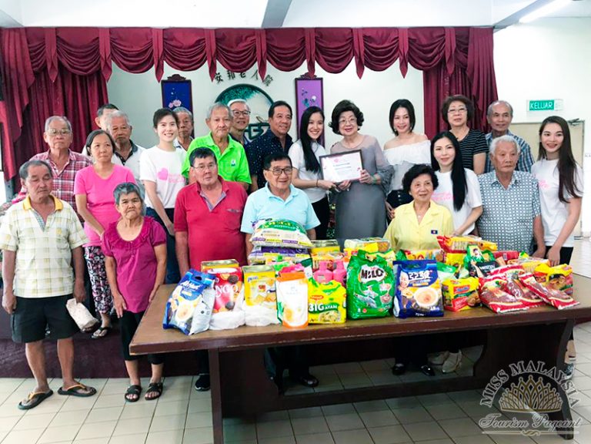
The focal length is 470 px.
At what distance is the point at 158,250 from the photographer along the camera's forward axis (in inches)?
113

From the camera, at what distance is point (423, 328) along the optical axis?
201 centimetres

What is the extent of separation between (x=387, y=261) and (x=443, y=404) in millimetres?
1244

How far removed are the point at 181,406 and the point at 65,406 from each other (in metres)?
0.74

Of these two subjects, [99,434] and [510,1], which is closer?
[99,434]

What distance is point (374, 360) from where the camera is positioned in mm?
3473

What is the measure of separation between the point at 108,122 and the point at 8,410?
84.1 inches

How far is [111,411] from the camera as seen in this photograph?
285 centimetres

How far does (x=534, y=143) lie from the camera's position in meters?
7.90

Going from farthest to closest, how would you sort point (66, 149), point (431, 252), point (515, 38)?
point (515, 38) → point (66, 149) → point (431, 252)

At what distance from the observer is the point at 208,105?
7.32m

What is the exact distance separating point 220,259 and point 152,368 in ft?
2.93

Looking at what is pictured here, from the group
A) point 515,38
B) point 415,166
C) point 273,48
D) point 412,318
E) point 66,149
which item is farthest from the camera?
point 515,38

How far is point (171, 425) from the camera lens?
8.76 ft

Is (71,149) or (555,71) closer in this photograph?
(71,149)

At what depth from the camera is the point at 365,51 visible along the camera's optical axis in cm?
588

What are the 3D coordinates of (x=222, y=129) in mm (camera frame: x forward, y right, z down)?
(3293, -514, -643)

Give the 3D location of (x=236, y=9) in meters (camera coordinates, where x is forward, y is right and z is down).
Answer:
(5.72, -0.71, -2.57)

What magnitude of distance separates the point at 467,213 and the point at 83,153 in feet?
9.69

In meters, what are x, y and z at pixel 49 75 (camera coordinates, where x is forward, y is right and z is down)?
(5.46, -2.85, -1.69)

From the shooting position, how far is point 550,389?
2488mm

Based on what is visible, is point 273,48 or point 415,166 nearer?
point 415,166

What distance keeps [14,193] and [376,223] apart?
4.47m
